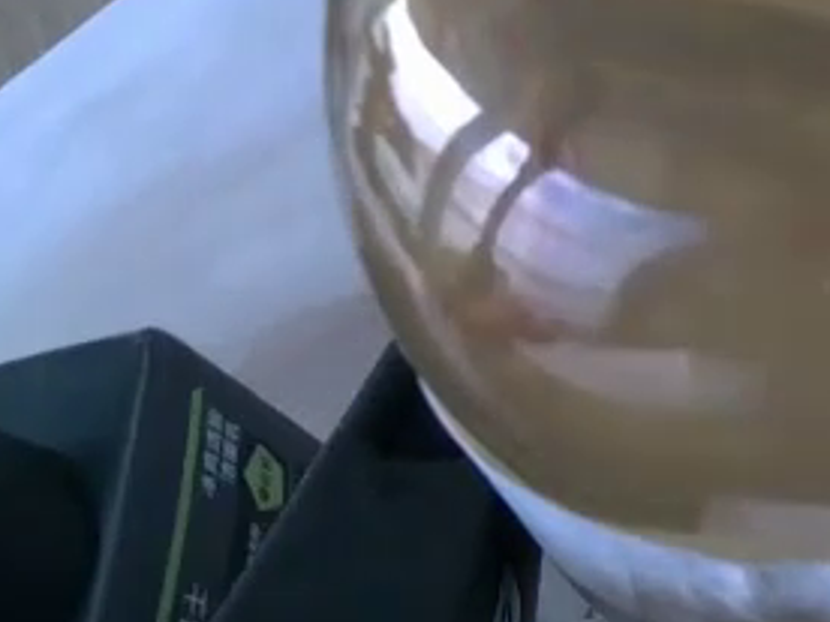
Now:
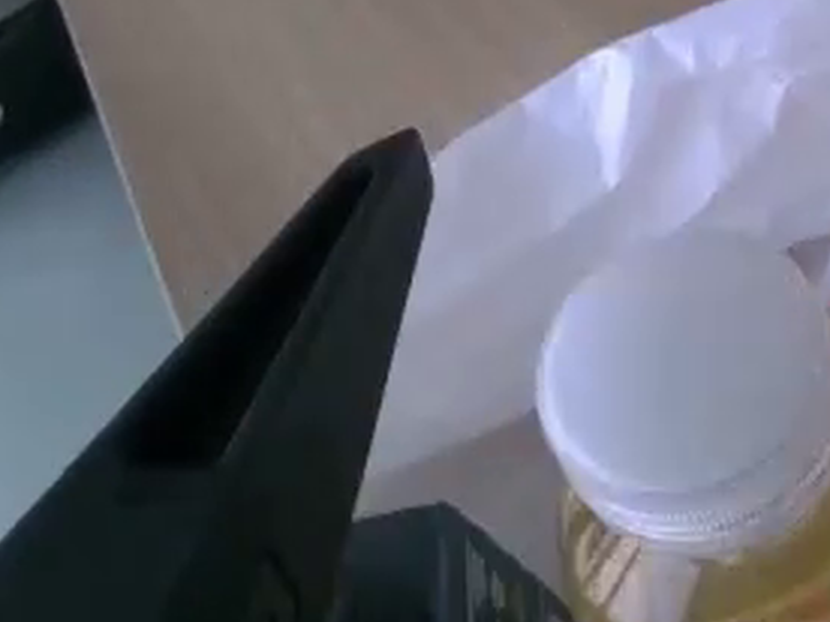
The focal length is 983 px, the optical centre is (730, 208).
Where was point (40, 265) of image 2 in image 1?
hidden
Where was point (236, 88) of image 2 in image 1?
out of view
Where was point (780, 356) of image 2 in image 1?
out of view
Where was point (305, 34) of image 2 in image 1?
out of view
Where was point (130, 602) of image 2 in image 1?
on the gripper
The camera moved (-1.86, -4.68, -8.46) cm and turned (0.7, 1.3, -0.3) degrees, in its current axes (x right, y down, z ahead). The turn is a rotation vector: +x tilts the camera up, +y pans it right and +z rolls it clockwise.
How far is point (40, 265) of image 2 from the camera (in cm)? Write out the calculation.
Match in image 1: hidden, so can't triangulate
Depth ≈ 124.9 cm
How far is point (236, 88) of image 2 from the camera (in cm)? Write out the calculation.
Match in image 1: out of view, so can't triangulate
Depth ≈ 43.5 cm
